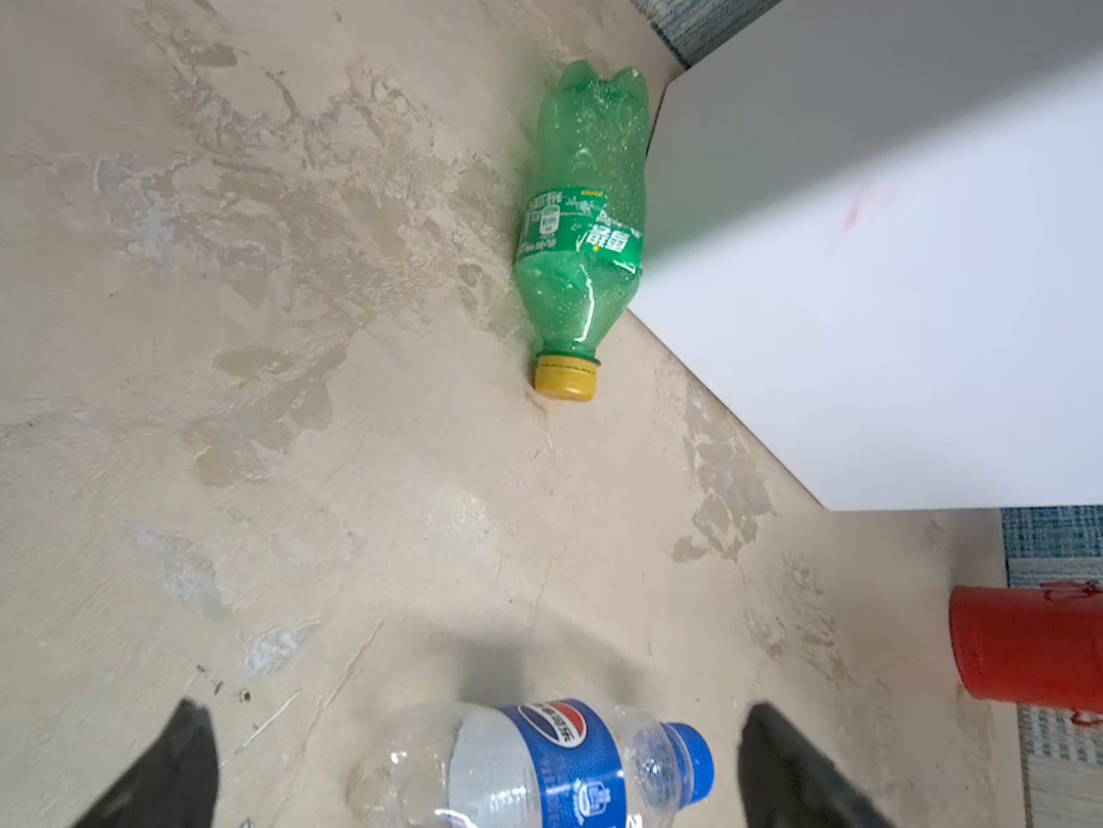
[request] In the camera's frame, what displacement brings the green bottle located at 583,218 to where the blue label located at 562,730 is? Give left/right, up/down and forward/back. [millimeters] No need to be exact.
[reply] 19 to the left, then 191 down, then 70 back
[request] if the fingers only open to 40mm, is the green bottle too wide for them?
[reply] Yep
